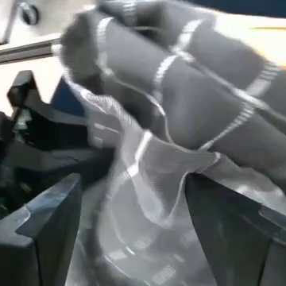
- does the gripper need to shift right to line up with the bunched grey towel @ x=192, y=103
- yes
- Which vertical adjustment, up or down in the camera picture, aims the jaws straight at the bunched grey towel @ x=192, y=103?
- up
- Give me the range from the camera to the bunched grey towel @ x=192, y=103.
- around 3.9 in
